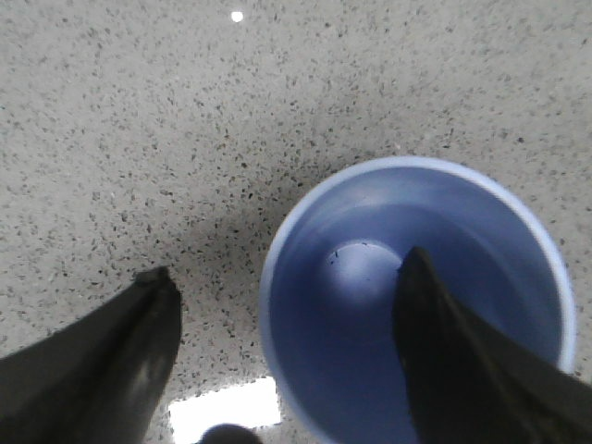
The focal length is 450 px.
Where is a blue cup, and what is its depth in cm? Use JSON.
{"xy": [338, 250], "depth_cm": 22.0}
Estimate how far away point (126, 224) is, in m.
0.227
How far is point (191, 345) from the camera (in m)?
0.216
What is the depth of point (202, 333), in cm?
21.7
